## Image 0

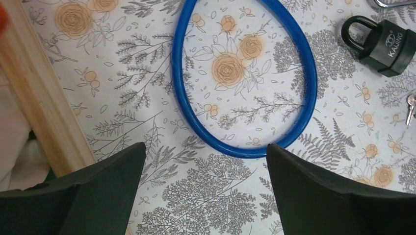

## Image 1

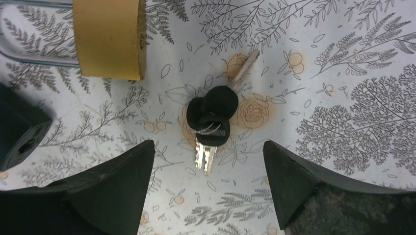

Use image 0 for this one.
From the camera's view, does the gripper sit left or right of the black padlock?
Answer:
Left.
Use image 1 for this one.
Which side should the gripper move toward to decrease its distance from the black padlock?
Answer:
Left.
